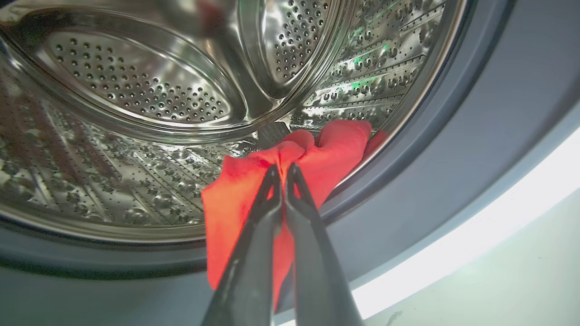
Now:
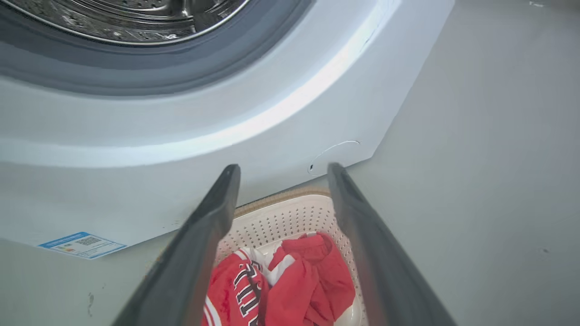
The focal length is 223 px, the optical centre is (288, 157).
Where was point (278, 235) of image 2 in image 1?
out of view
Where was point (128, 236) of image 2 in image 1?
out of view
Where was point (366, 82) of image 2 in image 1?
[512, 251]
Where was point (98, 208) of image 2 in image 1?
out of view
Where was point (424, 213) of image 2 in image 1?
out of view
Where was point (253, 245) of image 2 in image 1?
out of view
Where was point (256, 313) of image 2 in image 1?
out of view
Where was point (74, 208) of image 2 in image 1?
out of view
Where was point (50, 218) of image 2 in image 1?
out of view
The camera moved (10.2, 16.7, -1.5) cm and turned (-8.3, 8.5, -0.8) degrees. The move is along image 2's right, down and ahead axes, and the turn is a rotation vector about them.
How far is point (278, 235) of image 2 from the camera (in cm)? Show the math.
In image 1: out of view, so can't triangulate
Estimated depth ≈ 40.6 cm
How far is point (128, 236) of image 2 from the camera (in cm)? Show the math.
In image 1: out of view, so can't triangulate
Estimated depth ≈ 37.9 cm
